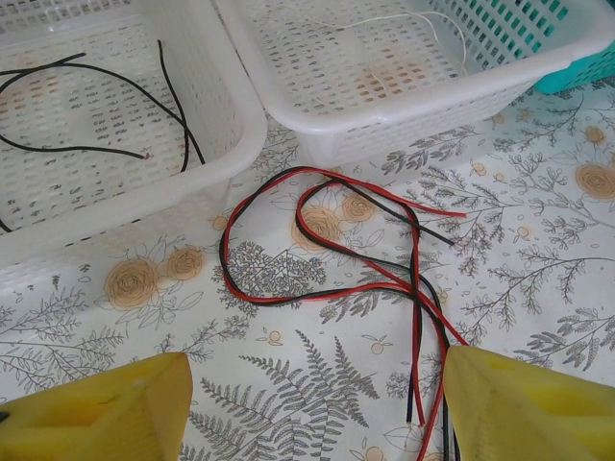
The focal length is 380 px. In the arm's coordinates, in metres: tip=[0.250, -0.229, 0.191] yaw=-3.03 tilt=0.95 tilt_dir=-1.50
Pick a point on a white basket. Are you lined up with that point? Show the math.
White basket: pixel (312, 71)
Where the gripper would land if lowered straight down: (303, 409)
Gap right in the picture ≈ 0.010 m
Gap up in the picture ≈ 0.308 m
Picture right, in the arm's axes = (cos(yaw), sin(yaw)) = (cos(-3.03), sin(-3.03)) = (-0.994, -0.111)
Picture up, in the arm's axes = (-sin(yaw), cos(yaw)) = (0.111, -0.994)
Move = gap right * picture right + gap up * picture up = 0.010 * (-0.994, -0.111) + 0.308 * (0.111, -0.994) = (0.024, -0.307) m
New position = tip + move = (0.250, -0.229) + (0.024, -0.307) = (0.274, -0.536) m
Distance to move = sqrt(0.024^2 + (-0.307)^2) = 0.308 m
Lined up (within 0.02 m)? 0.308 >= 0.02, so no
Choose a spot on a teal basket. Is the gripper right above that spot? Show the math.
Teal basket: pixel (594, 67)
Where the gripper would land if lowered straight down: (303, 409)
Gap right in the picture ≈ 0.266 m
Gap up in the picture ≈ 0.276 m
Picture right, in the arm's axes = (cos(yaw), sin(yaw)) = (cos(-3.03), sin(-3.03)) = (-0.994, -0.111)
Picture up, in the arm's axes = (-sin(yaw), cos(yaw)) = (0.111, -0.994)
Move = gap right * picture right + gap up * picture up = 0.266 * (-0.994, -0.111) + 0.276 * (0.111, -0.994) = (-0.234, -0.304) m
New position = tip + move = (0.250, -0.229) + (-0.234, -0.304) = (0.016, -0.533) m
Distance to move = sqrt((-0.234)^2 + (-0.304)^2) = 0.384 m
Lined up (within 0.02 m)? 0.384 >= 0.02, so no
